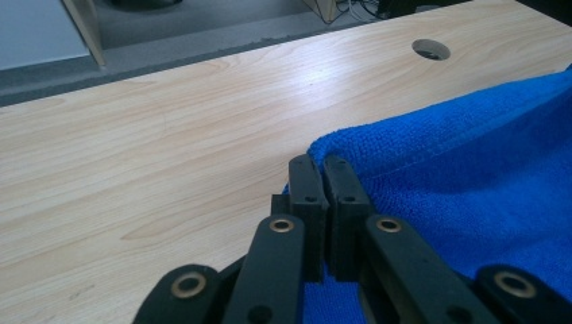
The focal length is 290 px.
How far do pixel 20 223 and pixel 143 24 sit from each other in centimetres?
156.0

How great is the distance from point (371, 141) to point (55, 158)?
0.258 metres

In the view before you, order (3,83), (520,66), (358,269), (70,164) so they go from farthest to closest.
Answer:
1. (3,83)
2. (520,66)
3. (70,164)
4. (358,269)

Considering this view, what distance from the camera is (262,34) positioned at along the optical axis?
1.479m

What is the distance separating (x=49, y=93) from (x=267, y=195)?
4.329ft

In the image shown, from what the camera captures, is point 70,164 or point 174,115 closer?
point 70,164

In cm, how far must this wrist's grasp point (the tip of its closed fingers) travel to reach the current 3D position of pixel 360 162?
2.5

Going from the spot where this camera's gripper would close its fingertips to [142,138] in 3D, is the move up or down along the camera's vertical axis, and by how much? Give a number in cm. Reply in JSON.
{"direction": "up", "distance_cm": 2.9}

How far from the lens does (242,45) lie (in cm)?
141.2

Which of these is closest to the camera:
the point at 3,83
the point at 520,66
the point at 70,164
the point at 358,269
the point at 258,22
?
the point at 358,269

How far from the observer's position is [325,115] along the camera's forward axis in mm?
291

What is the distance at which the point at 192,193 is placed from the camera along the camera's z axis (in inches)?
9.01

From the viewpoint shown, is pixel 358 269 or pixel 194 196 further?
pixel 194 196

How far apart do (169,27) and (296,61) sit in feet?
4.566

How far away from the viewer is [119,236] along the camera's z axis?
0.204m

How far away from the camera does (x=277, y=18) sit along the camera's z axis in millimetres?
1588

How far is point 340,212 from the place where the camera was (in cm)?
7.6

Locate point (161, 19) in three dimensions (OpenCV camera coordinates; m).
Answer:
(-0.651, -0.740, 1.511)

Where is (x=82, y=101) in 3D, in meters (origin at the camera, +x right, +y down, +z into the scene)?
(-0.200, -0.059, 0.285)

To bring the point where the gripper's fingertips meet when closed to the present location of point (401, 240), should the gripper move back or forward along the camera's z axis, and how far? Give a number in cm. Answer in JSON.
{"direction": "back", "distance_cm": 5.0}

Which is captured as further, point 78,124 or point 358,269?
point 78,124

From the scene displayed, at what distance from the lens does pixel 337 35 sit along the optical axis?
38.5cm

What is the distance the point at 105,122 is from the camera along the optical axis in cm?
27.0

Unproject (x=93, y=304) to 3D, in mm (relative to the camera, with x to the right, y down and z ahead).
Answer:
(-118, 87, 178)

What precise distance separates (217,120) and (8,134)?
0.594 ft

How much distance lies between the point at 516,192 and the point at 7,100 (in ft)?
5.035

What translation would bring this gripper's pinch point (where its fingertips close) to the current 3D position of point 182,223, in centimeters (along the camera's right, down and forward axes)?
(-8.5, 3.7, 10.0)
